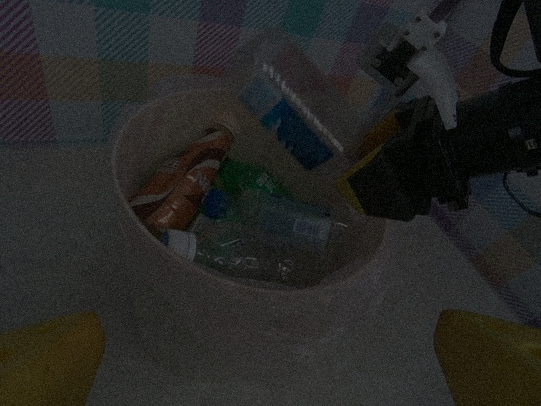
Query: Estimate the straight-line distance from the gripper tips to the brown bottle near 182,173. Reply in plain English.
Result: The brown bottle near 182,173 is located 269 mm from the end effector's fingertips.
